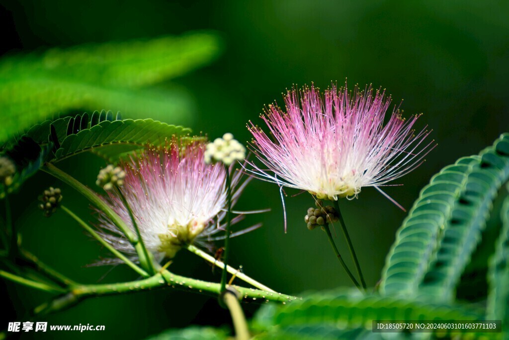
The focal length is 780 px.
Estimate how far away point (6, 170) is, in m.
0.196
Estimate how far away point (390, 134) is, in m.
0.229
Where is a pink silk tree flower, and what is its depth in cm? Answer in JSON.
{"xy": [336, 142], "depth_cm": 22.4}
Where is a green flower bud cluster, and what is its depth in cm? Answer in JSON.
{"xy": [224, 150], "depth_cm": 20.4}
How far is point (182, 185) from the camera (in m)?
0.243
